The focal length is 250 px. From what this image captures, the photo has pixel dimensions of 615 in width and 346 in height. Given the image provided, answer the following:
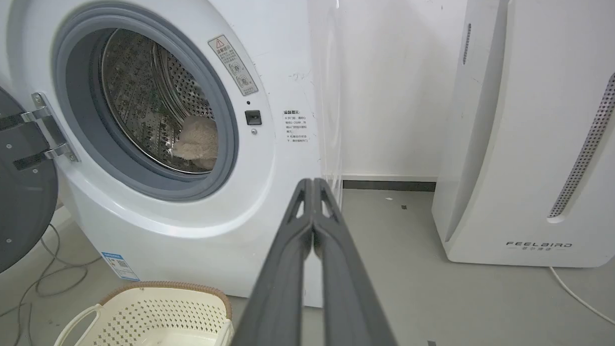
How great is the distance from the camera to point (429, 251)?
0.70 meters

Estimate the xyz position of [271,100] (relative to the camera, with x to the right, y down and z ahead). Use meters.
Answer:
(-0.048, -0.096, 0.325)

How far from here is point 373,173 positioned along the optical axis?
94.2cm

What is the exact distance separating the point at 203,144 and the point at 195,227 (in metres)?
0.21

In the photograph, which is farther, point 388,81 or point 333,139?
point 388,81

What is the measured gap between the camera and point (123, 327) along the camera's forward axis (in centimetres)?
52.4

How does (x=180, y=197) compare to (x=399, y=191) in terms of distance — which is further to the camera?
(x=399, y=191)

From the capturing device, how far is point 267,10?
0.27 metres

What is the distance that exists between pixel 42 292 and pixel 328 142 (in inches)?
38.39

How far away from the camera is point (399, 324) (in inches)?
21.29

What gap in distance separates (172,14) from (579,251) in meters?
0.94

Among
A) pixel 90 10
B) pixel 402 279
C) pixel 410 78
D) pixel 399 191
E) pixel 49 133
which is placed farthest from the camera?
pixel 399 191

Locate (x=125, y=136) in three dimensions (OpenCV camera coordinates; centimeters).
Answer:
(-40.7, -8.2, 54.0)

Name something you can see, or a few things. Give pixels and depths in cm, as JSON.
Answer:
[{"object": "seal", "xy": [197, 139], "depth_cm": 62.7}]

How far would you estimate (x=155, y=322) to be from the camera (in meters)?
0.57

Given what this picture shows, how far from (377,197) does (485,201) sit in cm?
43.6

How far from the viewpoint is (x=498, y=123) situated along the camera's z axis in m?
0.43

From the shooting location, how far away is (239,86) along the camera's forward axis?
34.3 cm
